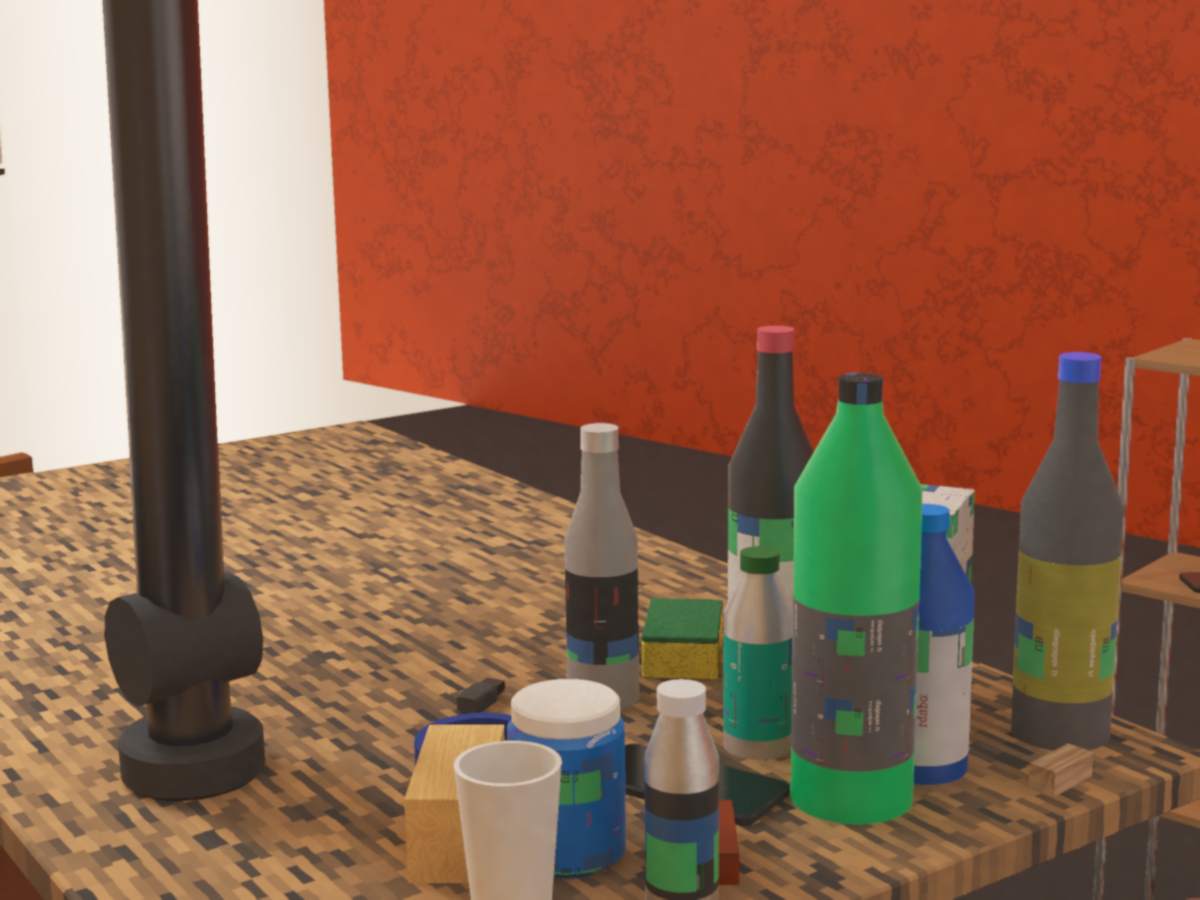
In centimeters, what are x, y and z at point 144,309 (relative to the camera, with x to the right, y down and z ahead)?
(-31.2, -9.6, 120.5)

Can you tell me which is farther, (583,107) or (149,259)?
(583,107)

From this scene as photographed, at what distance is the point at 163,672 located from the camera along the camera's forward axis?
125.6 cm

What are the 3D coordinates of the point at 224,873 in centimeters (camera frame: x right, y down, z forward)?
(-25.1, 28.4, 117.6)

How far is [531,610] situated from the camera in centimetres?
167.9

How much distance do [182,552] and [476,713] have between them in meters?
0.27

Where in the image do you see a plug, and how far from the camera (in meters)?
[480, 695], 1.433 meters

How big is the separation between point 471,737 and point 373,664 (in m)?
0.33

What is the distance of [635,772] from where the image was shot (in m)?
1.30

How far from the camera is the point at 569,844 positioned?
3.774ft

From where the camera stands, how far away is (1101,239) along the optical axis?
461.6 cm

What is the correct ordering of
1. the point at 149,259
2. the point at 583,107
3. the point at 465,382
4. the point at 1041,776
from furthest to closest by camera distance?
the point at 465,382 → the point at 583,107 → the point at 1041,776 → the point at 149,259

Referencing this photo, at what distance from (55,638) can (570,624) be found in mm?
515

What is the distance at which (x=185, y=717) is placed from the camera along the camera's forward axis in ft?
4.23

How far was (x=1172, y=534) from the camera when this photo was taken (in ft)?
8.21

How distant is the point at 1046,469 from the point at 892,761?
25.9 centimetres

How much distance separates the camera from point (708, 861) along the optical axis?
1101mm

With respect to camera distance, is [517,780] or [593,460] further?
[593,460]
